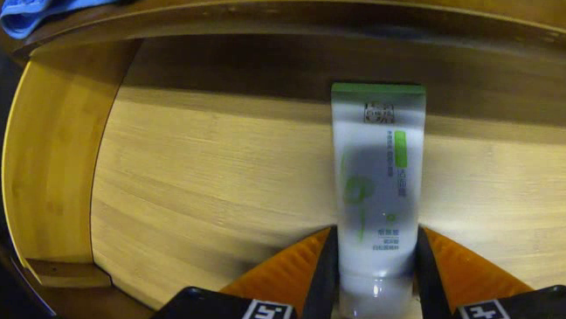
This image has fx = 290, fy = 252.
In the depth comparison of the surface at 308,244 and the surface at 144,54, the closer one is the surface at 308,244.
Between the surface at 279,160 and the surface at 398,279, the distance is 0.10 m.
When the surface at 402,68 and the surface at 500,132 are compared by camera distance, the farther is the surface at 402,68.
Measured from the camera, the surface at 395,211 is 0.12 m away.
distance from the surface at 308,244 to the surface at 402,68 is roughly 0.13 m
